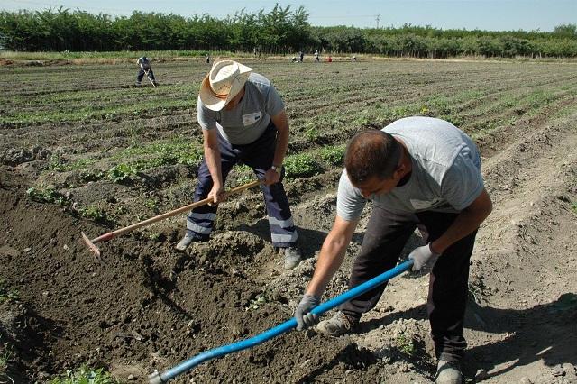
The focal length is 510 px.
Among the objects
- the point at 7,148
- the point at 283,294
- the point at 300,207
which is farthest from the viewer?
the point at 7,148

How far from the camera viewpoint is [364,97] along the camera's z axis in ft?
48.5

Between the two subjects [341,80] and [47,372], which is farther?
[341,80]

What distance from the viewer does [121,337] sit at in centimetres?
366

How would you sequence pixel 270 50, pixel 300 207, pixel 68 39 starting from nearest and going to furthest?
pixel 300 207, pixel 68 39, pixel 270 50

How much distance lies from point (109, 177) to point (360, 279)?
4.01 m

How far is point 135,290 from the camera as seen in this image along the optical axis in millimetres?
4082

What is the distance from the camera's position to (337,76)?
23.3 m

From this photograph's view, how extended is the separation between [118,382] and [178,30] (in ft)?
151

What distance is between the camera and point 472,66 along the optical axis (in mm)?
35938

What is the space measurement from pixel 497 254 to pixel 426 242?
177 cm

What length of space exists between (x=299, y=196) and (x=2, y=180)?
3672 mm

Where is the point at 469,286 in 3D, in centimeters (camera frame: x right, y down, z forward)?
(149, 78, 418)

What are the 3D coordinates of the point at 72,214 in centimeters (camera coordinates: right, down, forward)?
(-226, 24, 529)

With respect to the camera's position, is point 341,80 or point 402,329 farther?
point 341,80

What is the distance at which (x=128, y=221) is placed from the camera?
545 centimetres

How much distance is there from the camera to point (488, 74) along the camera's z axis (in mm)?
26328

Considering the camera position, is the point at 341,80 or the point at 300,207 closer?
the point at 300,207

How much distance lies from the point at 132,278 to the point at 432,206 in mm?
2560

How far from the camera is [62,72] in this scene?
861 inches

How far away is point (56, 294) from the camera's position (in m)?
4.17

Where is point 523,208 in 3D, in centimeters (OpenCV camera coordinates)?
(269, 19, 578)

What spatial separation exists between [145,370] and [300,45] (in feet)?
173
